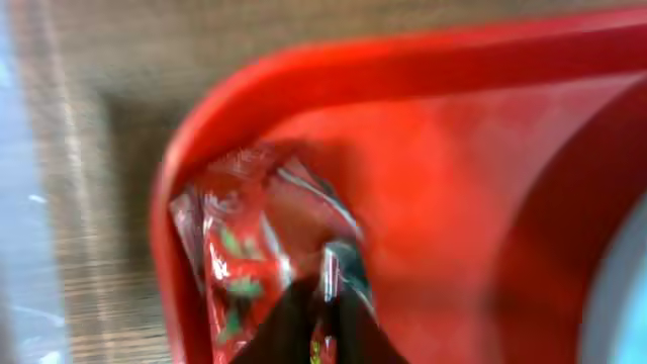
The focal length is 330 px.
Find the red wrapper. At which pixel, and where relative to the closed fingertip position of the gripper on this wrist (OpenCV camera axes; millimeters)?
[253, 273], offset (-18, -9, -7)

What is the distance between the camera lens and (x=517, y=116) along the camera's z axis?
9.6cm

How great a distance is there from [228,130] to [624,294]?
11.9 centimetres

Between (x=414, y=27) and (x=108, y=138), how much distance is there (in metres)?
0.098

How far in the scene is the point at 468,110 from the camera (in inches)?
3.77

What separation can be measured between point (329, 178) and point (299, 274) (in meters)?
0.029

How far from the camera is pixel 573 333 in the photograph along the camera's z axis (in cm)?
10.2

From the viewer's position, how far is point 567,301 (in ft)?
0.333

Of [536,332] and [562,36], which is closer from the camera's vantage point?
[562,36]

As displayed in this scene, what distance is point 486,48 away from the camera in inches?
3.25

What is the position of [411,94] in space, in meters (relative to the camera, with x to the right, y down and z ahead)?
(0.025, -0.025, 0.094)

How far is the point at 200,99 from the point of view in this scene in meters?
0.099

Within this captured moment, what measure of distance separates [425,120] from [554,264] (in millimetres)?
60

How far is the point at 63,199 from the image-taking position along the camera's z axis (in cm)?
10.2

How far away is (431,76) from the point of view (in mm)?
89

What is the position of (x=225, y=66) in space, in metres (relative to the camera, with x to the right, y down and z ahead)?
(-0.029, -0.035, 0.098)
